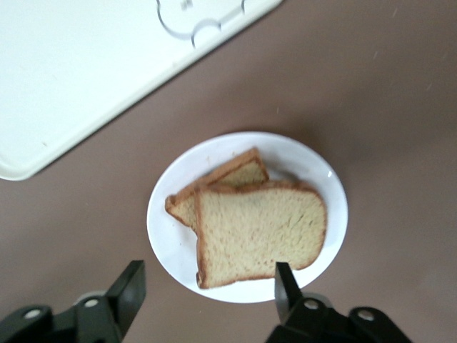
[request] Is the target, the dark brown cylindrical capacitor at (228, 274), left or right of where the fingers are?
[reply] not in the image
